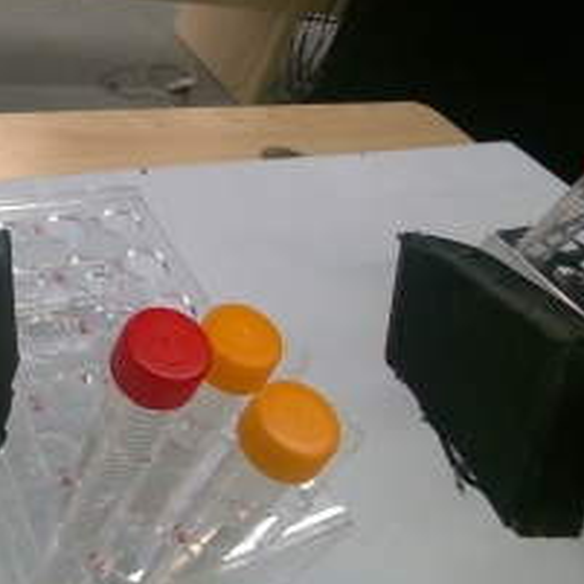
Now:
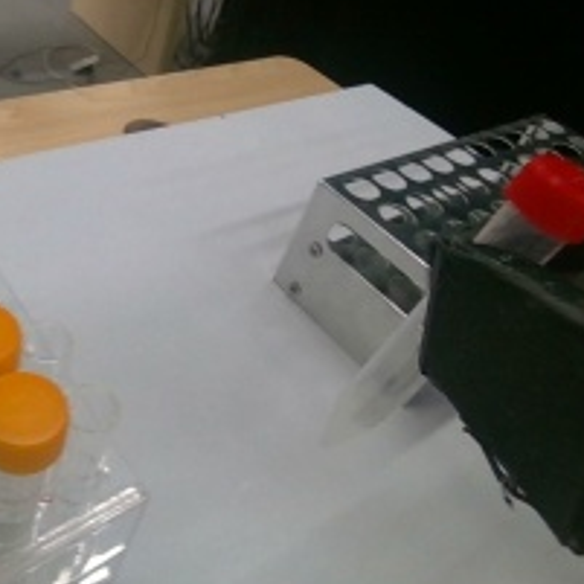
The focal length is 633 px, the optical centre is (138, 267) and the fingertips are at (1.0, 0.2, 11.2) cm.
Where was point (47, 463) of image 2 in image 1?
[312, 475]
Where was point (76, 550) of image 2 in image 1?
[265, 572]
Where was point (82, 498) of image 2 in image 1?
[282, 517]
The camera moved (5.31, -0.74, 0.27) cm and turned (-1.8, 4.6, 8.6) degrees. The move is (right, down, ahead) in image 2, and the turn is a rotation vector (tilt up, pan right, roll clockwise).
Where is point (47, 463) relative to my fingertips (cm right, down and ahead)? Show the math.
Same point in image 1: (312, 475)
Lens distortion: small
With the camera's turn undone = (312, 475) rotated by (1.8, -4.6, -8.6) degrees = (284, 426)
Parallax in x = 284 - 47 = 237 px
Pixels from centre = 284 - 138 = 146 px
Depth = (focal length · move right - pixels from centre · move ahead) / parallax = (633 · 5.31 - 146 · 0.27) / 237 = (3361.23 - 39.42) / 237 = 3321.81 / 237 = 14.0 cm
Right of the camera = (x - centre x) · depth / focal length = (47 - 138) · 14.0 / 633 = -2.0 cm
Down from the camera = (y - centre y) · depth / focal length = (463 - 267) · 14.0 / 633 = 4.3 cm
Offset = (right, down, depth) - fingertips = (-2.0, 4.3, 14.0) - (1.0, 0.2, 11.2) = (-3.0, 4.1, 2.8) cm
Between the fingers? no
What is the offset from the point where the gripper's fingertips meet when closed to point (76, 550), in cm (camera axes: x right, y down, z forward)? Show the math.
Same point in image 1: (265, 572)
Lens distortion: small
With the camera's turn undone = (265, 572) rotated by (1.8, -4.6, -8.6) degrees = (253, 526)
Parallax in x = 253 - 76 = 177 px
Pixels from centre = 253 - 138 = 115 px
Depth = (focal length · move right - pixels from centre · move ahead) / parallax = (633 · 5.31 - 115 · 0.27) / 177 = (3361.23 - 31.05) / 177 = 3330.18 / 177 = 18.8 cm
Right of the camera = (x - centre x) · depth / focal length = (76 - 138) · 18.8 / 633 = -1.8 cm
Down from the camera = (y - centre y) · depth / focal length = (550 - 267) · 18.8 / 633 = 8.4 cm
Offset = (right, down, depth) - fingertips = (-1.8, 8.4, 18.8) - (1.0, 0.2, 11.2) = (-2.8, 8.2, 7.6) cm
Between the fingers? no
